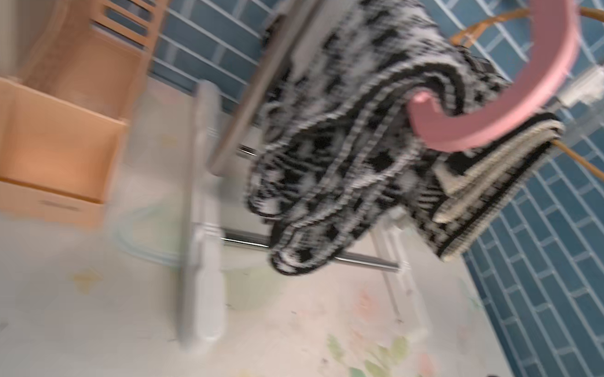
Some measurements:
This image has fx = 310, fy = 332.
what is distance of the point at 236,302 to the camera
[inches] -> ~14.8 inches
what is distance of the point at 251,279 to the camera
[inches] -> ~15.9 inches
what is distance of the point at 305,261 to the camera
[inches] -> ~11.5 inches
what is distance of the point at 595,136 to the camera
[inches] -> ~26.1 inches
